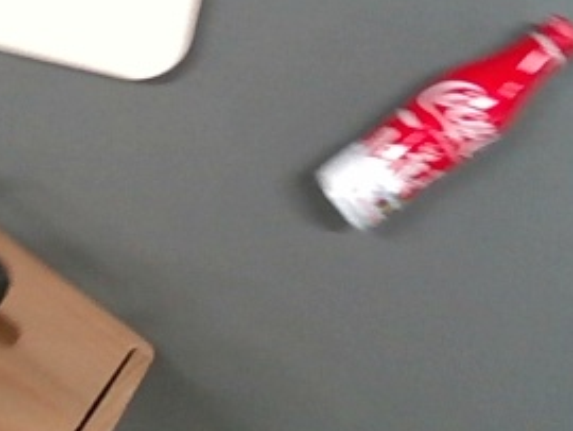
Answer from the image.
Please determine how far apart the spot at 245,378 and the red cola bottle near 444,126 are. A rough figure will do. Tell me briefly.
About 24 centimeters apart.
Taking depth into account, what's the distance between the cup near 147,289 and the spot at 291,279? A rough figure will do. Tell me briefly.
I'd need a view that shows the cup, and this one doesn't.
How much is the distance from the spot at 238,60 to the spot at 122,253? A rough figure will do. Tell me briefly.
The distance is about 17 centimeters.
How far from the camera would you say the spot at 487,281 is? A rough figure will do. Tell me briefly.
I'd estimate 60 centimeters.
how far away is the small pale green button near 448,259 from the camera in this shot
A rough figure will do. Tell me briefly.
I can't answer that: there isn't a small pale green button in the photo.
